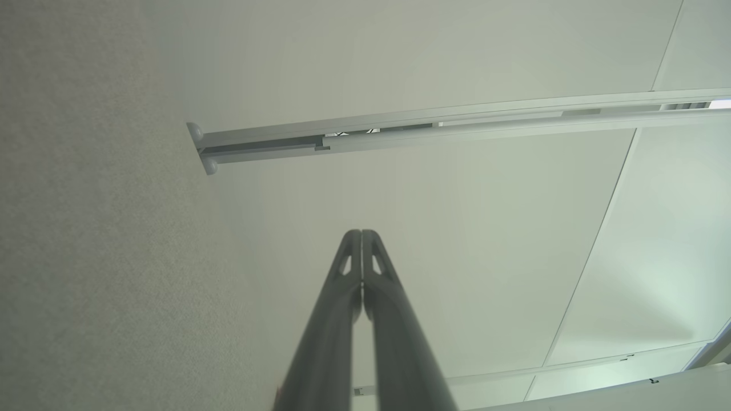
Checking: how far is pixel (67, 182) from my camera right now in cm? Tell me briefly. It's about 15.7 centimetres away.
Out of pixel (433, 331) and pixel (241, 188), which one is the farther away? Tell me briefly. Pixel (433, 331) is further.
Depth of pixel (213, 60) from the viewer in cm? Tell me briefly. 52.5 centimetres or so.
Guess how far pixel (424, 99) is from the lens. (in cm) Tell me briefly. 59.9 centimetres or so.
